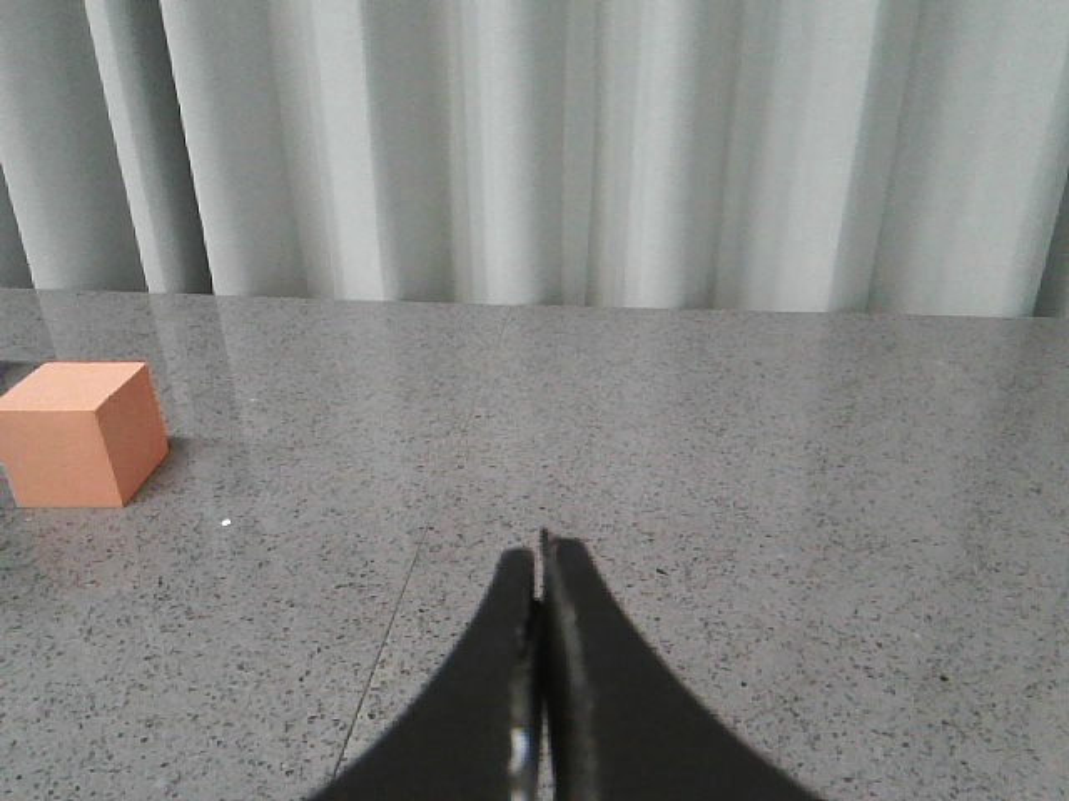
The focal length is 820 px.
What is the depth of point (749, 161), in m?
0.69
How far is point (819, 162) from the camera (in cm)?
65.9
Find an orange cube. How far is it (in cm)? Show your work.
Position in the image: (84, 438)
Opposite edges: (84, 362), (84, 506)
Size in pixels = 506 − 362 = 144 px
Real size ≈ 8.2 cm
Distance from the camera = focal length × real size / size in pixels = 820 × 8.2 / 144 = 46.7 cm
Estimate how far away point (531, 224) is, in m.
0.70
